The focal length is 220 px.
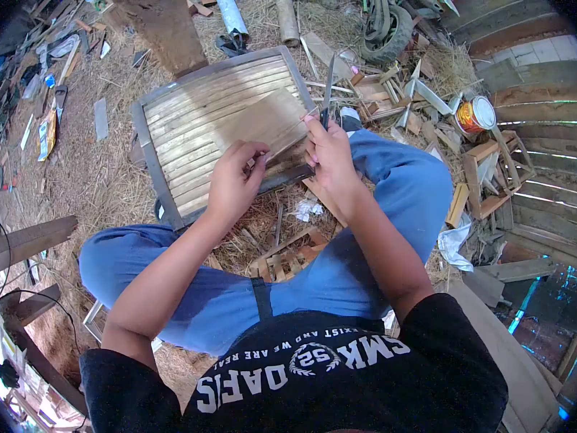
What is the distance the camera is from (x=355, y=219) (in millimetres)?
360

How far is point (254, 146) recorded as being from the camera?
0.335m

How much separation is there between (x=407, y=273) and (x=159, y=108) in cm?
62.2

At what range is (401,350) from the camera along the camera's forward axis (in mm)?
190

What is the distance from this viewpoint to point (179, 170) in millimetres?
429

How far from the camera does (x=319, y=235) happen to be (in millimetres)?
748

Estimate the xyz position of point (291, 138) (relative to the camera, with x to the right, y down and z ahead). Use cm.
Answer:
(0.7, -15.3, 41.9)

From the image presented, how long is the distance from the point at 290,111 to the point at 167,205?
32.3 centimetres

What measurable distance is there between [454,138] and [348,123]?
2.420 feet

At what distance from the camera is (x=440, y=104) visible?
805mm

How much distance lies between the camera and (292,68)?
44.7 cm

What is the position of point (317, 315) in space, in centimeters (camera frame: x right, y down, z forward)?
(5.5, 18.7, 38.9)

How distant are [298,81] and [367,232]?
1.223 feet

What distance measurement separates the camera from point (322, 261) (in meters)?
0.460

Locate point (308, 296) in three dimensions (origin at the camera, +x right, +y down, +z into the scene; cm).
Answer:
(3.9, 15.6, 41.3)

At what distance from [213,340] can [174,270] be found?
0.171 meters

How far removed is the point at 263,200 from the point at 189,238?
511 mm

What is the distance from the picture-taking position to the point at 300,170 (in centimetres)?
49.7
